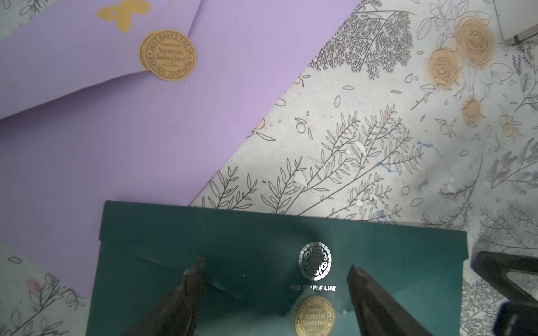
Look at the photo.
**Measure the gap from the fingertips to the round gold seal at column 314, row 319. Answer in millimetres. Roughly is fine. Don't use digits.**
forty-one millimetres

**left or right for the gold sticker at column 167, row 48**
left

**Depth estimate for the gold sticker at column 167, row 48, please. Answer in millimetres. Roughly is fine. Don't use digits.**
one hundred one millimetres

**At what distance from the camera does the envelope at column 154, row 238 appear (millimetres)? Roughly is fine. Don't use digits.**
ninety-four millimetres

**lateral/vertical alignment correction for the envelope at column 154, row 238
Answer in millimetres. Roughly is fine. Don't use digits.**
fifty-nine millimetres to the left, then sixteen millimetres up

